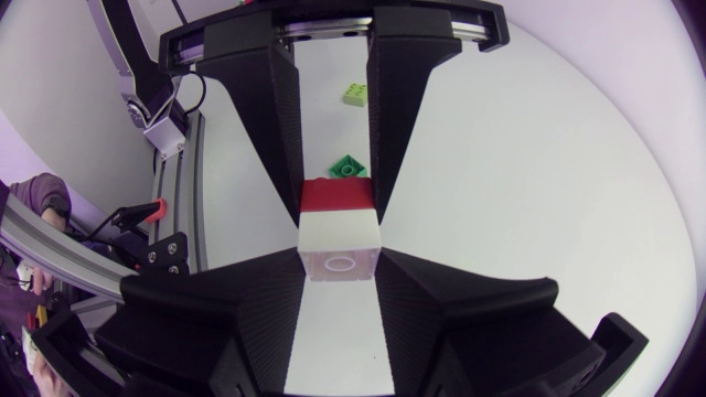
the white brick measured width: 3.4cm
